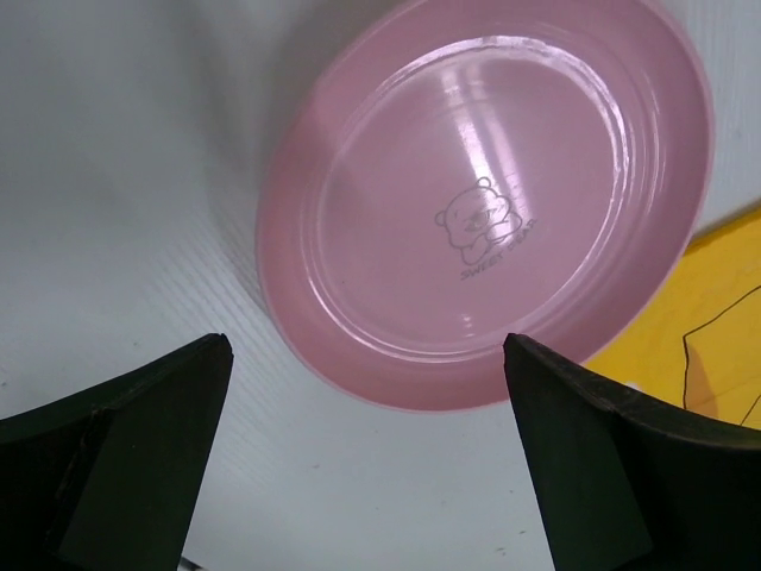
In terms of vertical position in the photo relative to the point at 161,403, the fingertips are further up.
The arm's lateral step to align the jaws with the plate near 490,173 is 0.053 m right.
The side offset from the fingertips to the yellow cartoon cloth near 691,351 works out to 0.210 m right.
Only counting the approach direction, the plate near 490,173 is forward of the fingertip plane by 0.088 m.
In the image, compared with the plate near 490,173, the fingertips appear lower.
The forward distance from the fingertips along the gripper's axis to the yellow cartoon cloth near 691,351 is 0.079 m.
